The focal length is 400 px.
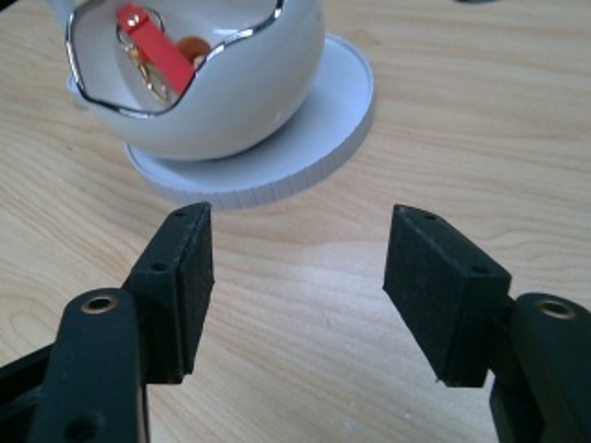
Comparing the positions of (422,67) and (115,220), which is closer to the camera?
(115,220)

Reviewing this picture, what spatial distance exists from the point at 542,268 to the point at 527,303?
124mm

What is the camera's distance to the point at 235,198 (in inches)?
8.61

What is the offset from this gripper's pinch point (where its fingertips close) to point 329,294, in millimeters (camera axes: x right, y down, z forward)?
(15, 27, 73)

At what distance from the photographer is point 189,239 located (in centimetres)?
8.7

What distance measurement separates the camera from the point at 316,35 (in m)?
0.191

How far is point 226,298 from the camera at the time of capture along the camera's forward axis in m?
0.193

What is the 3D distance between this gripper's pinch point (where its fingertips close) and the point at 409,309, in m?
0.034

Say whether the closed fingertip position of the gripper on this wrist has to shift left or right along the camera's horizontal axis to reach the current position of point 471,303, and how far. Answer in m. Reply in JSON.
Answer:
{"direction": "right", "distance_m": 0.031}

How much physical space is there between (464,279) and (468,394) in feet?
0.332

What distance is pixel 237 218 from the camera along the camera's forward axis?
0.726ft

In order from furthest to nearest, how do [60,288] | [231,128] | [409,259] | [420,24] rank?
[420,24] → [60,288] → [231,128] → [409,259]

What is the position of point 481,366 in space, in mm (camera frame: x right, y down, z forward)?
(36, 28, 80)

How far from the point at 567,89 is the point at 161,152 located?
0.756 feet

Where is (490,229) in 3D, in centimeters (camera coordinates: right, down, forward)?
(9.0, 0.4, 19.3)

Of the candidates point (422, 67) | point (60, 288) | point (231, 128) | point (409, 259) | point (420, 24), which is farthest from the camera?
point (420, 24)

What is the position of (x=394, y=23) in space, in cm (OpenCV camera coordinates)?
(7.5, -15.2, 31.2)

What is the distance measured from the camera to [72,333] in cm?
5.9

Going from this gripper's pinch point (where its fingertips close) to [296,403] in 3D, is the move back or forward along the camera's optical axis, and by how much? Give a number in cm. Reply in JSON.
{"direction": "forward", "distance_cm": 4.7}

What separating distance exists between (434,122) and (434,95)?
1.03 inches

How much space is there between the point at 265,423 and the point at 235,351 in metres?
0.033

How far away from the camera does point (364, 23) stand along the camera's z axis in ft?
1.050

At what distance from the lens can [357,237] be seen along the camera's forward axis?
0.662 feet

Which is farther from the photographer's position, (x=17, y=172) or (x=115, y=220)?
(x=17, y=172)

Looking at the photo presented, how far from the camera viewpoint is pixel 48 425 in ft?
0.146

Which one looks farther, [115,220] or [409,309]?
[115,220]
